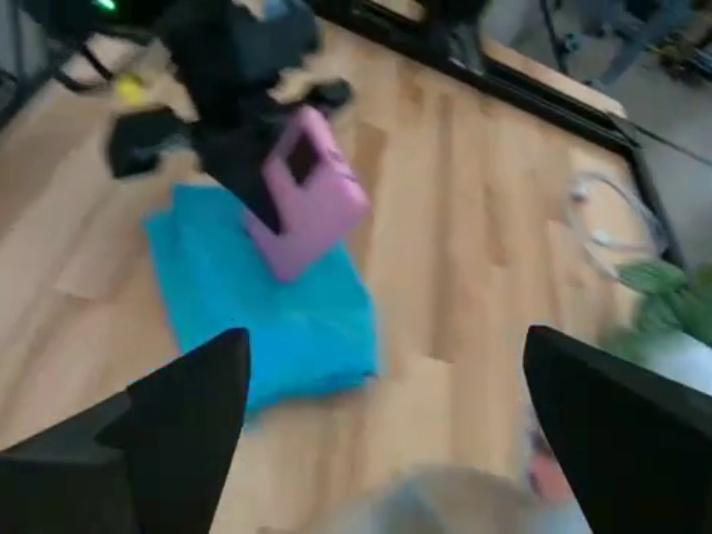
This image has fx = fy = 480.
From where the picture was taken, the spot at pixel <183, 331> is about 34.2 cm away.
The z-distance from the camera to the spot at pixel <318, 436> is 34.4 cm.
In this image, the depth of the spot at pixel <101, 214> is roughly 38.3 cm.
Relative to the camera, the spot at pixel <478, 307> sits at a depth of 47.4 cm.
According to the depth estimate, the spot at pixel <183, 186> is 41.5 cm from the camera.
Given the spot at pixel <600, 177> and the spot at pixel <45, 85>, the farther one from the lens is the spot at pixel <600, 177>.
